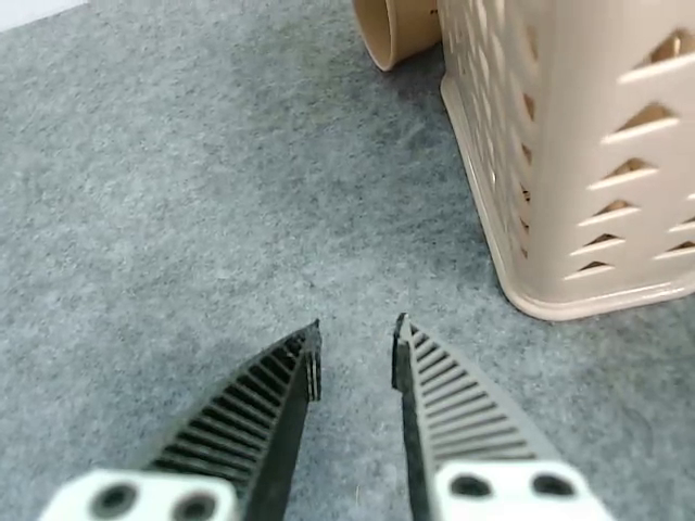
In this photo, of the surface at (500,96) and the surface at (430,107), the one closer to the camera is the surface at (500,96).
When the surface at (655,327) and the surface at (186,323) are compared by camera distance, the farther is the surface at (186,323).
The surface at (615,383) and the surface at (45,401) differ in depth, and the closer of them is the surface at (615,383).
The camera is separated from the surface at (369,190) by 227 mm.
